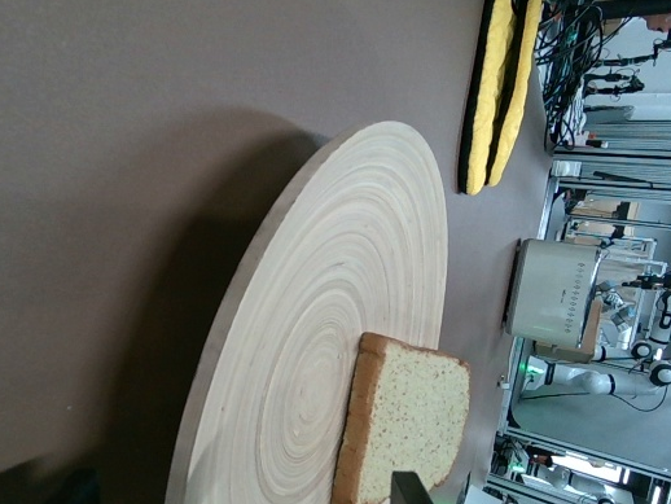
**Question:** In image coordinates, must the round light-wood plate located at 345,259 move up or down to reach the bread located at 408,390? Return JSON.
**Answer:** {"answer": "down"}

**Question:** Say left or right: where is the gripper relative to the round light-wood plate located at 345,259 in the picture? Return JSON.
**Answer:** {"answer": "left"}

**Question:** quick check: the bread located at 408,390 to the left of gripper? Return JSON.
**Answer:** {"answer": false}

